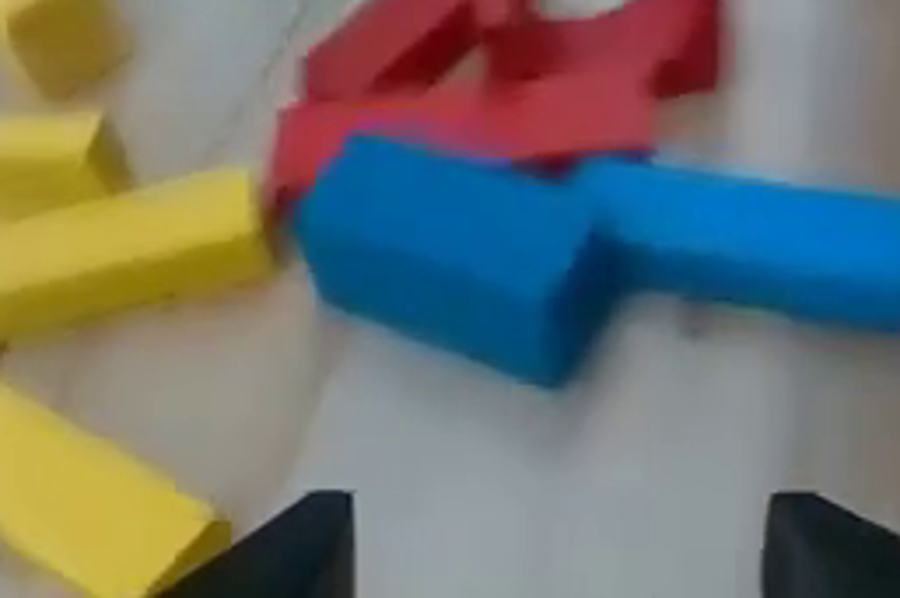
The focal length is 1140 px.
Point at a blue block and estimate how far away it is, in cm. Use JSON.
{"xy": [460, 253], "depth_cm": 22.2}
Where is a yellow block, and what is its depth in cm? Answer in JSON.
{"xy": [29, 477], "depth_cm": 22.0}
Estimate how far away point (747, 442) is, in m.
0.222
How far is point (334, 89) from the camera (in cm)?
28.2
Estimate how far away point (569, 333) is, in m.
0.228
